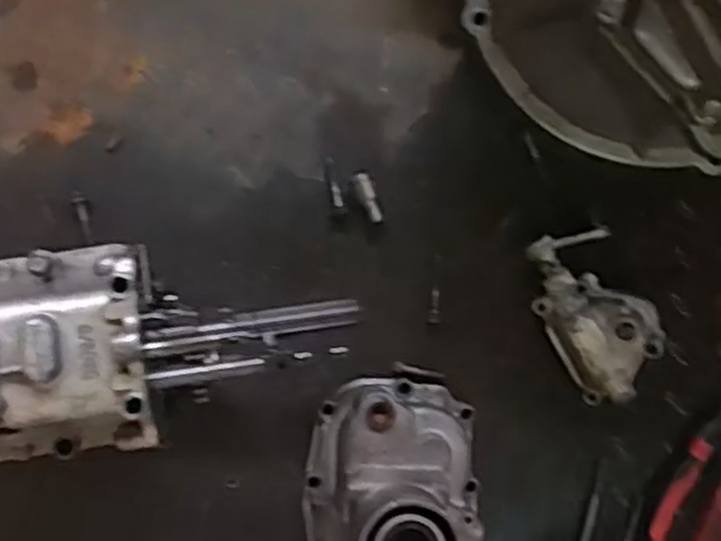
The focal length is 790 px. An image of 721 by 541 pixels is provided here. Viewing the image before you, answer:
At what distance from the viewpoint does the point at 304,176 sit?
2.090 feet

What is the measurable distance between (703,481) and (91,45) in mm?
598

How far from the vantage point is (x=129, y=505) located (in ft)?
1.93

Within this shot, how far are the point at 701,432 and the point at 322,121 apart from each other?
0.39 metres

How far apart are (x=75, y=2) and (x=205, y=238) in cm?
22.4

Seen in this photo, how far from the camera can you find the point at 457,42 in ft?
2.13

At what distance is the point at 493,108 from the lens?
0.64 m

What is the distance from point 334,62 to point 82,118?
21.2 cm

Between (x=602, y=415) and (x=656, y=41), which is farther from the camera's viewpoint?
(x=602, y=415)

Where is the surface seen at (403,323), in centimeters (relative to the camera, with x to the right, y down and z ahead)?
(3.4, 4.2, 63.2)

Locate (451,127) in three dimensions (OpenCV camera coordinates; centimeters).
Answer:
(7.5, -11.7, 64.5)

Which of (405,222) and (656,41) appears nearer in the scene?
(656,41)

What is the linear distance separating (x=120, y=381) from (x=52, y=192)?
0.788 feet

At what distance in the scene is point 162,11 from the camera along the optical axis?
2.090 ft

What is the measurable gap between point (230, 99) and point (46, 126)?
0.500ft

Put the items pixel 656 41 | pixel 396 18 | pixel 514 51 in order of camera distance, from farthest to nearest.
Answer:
pixel 396 18, pixel 514 51, pixel 656 41

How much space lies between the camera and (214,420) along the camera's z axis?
2.002ft

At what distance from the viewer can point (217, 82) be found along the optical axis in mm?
641

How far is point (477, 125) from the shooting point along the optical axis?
64.1 cm

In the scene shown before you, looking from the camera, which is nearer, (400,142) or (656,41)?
(656,41)

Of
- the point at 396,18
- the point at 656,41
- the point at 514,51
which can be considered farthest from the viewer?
the point at 396,18

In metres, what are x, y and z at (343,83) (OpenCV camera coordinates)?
(-0.014, -0.155, 0.646)

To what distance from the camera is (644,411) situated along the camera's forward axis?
629 millimetres
